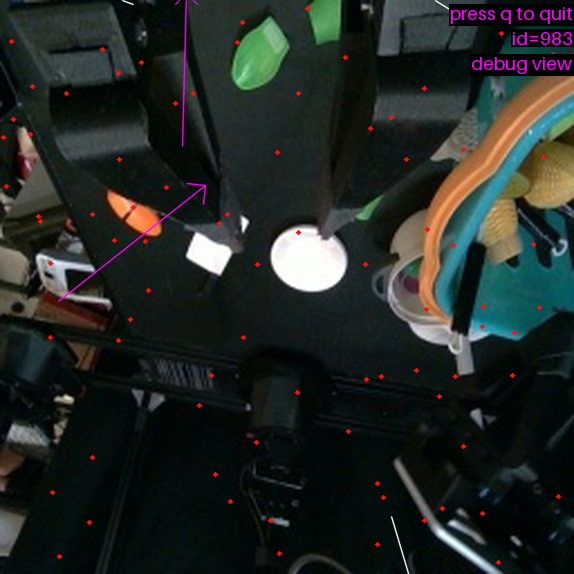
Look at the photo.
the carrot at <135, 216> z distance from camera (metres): 0.417
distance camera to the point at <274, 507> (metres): 0.564
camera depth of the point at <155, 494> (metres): 0.789
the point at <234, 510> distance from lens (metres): 0.776
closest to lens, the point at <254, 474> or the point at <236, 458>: point at <254, 474>
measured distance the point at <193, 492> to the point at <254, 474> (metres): 0.296
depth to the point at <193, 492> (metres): 0.791
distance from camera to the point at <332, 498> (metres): 0.795
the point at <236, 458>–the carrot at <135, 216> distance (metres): 0.551
